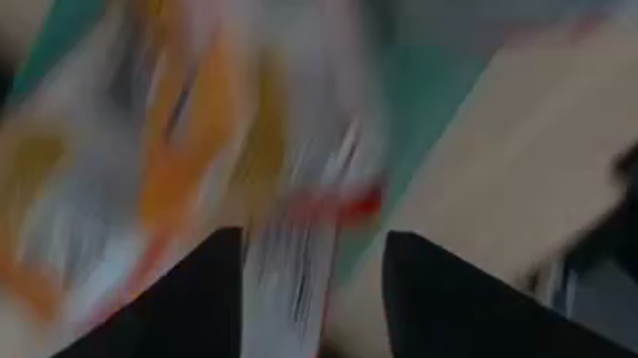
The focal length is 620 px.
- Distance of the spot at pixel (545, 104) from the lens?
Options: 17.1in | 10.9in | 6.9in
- 10.9in
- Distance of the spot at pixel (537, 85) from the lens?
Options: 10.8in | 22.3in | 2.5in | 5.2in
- 10.8in
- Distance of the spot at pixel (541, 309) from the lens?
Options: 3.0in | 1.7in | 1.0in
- 3.0in
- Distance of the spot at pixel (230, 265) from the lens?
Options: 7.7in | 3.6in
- 3.6in
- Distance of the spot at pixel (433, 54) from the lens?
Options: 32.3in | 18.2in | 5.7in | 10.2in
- 10.2in
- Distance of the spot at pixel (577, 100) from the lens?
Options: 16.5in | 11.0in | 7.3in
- 11.0in
